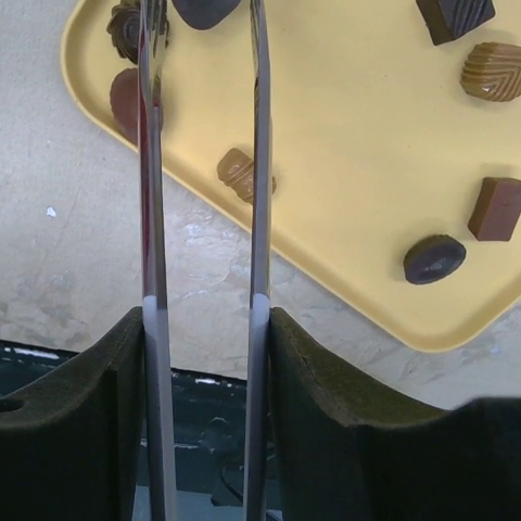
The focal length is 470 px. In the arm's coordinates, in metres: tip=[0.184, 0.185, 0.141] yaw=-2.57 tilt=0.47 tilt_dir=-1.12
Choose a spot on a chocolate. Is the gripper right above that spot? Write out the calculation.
Chocolate: at (503, 194)
Spot straight below the gripper: (196, 197)
Gap right in the picture ≈ 0.173 m
Gap up in the picture ≈ 0.004 m
Picture right, in the arm's axes = (cos(yaw), sin(yaw)) = (cos(-2.57), sin(-2.57)) = (-0.841, -0.541)
Picture up, in the arm's axes = (-sin(yaw), cos(yaw)) = (0.541, -0.841)
Move = gap right × picture right + gap up × picture up = 0.173 × (-0.841, -0.541) + 0.004 × (0.541, -0.841) = (-0.143, -0.097) m
New position = tip + move = (0.184, 0.185) + (-0.143, -0.097) = (0.041, 0.088) m
Distance to move = √((-0.143)² + (-0.097)²) = 0.173 m
Lined up (within 0.02 m)? 0.173 ≥ 0.02, so no
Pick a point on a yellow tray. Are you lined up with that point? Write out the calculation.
Yellow tray: at (391, 143)
Spot straight below the gripper: (196, 197)
Gap right in the picture ≈ 0.109 m
Gap up in the picture ≈ 0.031 m
Picture right, in the arm's axes = (cos(yaw), sin(yaw)) = (cos(-2.57), sin(-2.57)) = (-0.841, -0.541)
Picture up, in the arm's axes = (-sin(yaw), cos(yaw)) = (0.541, -0.841)
Move = gap right × picture right + gap up × picture up = 0.109 × (-0.841, -0.541) + 0.031 × (0.541, -0.841) = (-0.075, -0.085) m
New position = tip + move = (0.184, 0.185) + (-0.075, -0.085) = (0.109, 0.100) m
Distance to move = √((-0.075)² + (-0.085)²) = 0.113 m
Lined up (within 0.02 m)? 0.113 ≥ 0.02, so no
